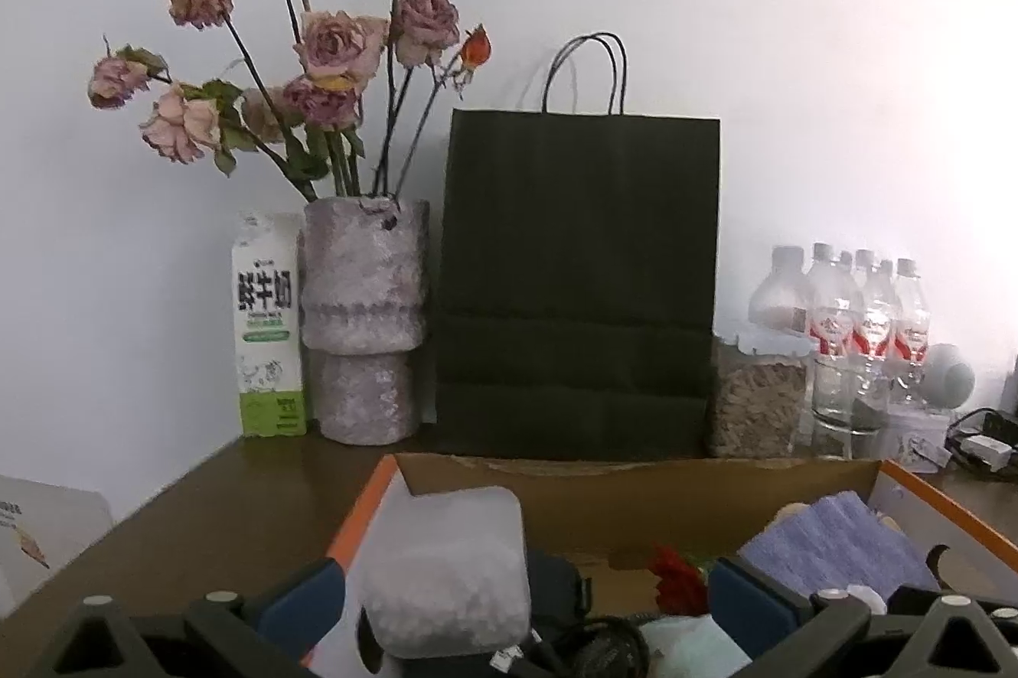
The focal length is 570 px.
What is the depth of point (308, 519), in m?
0.403
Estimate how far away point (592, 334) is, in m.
0.518
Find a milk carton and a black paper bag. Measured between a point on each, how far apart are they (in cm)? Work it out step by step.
Milk carton: pixel (265, 352), depth ≈ 55.0 cm
Black paper bag: pixel (576, 279), depth ≈ 50.7 cm
Difference across the image ≈ 32.2 cm
Depth difference = 55.0 - 50.7 = 4.3 cm
Straight-line distance = √(difference across the image² + depth difference²) = √(32.2² + 4.3²) = 32.5 cm
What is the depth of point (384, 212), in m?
0.489
